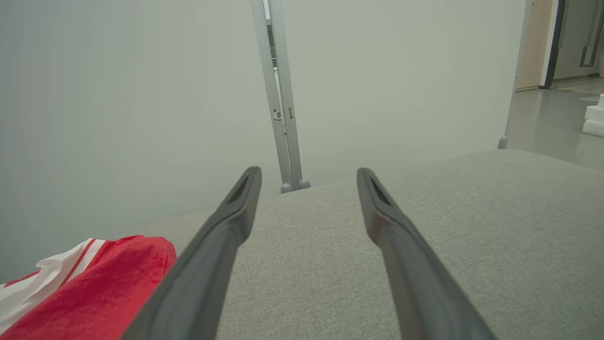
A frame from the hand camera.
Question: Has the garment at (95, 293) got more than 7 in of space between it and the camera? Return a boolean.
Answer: True

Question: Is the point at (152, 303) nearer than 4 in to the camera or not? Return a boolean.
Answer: True

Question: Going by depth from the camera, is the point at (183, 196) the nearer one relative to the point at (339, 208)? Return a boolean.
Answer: False

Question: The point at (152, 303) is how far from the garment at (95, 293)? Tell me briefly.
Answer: 10.5 in

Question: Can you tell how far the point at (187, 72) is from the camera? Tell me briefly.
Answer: 25.2 in or so.

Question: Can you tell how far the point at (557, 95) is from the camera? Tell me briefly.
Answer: Roughly 105.4 in.

